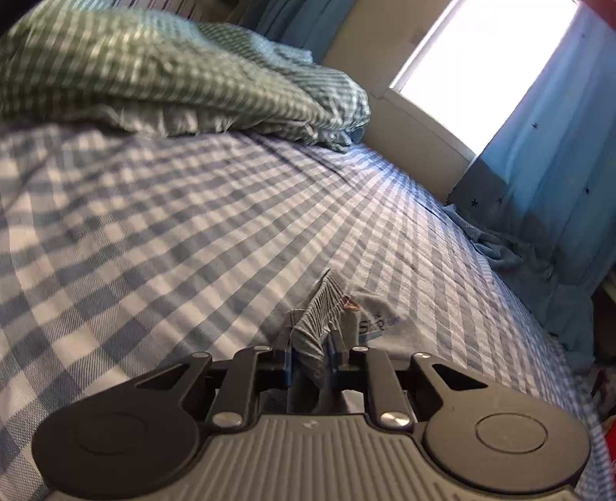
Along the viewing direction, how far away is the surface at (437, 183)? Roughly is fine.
Approx. 113 centimetres.
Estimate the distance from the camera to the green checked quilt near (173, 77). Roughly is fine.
Approx. 28 centimetres.
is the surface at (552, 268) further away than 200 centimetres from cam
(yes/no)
No.
